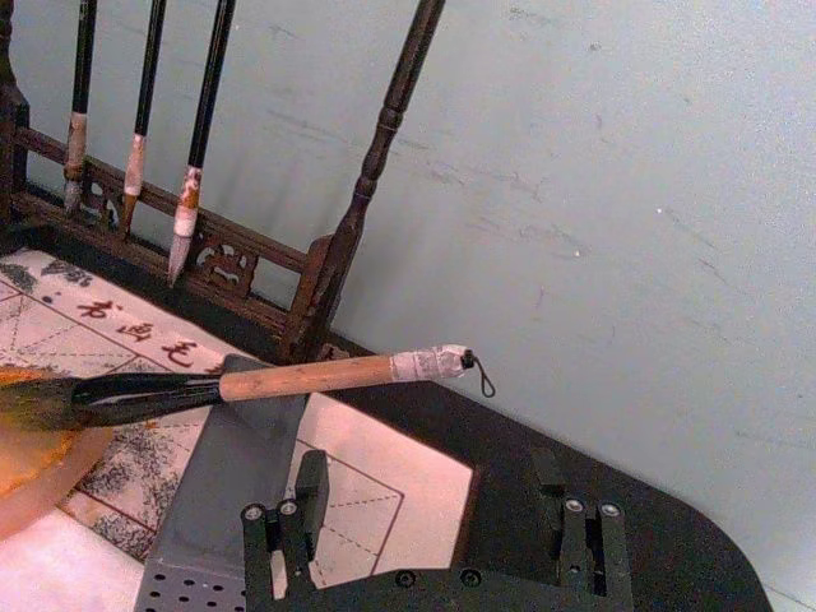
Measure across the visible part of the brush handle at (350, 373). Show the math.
Real span: about 11.3 cm
Opposite edges: (219, 391), (463, 359)
Span in the image = sqrt((463 - 219)^2 + (391 - 359)^2) = 246 px
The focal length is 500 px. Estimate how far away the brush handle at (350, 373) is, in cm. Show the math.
Depth = focal length * real span / span in the image = 500 * 11.3 / 246 = 23.0 cm
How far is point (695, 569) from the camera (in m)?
0.359
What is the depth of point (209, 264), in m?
0.334
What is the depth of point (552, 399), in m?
0.432
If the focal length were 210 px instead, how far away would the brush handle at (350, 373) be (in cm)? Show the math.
Depth = focal length * real span / span in the image = 210 * 11.3 / 246 = 9.6 cm
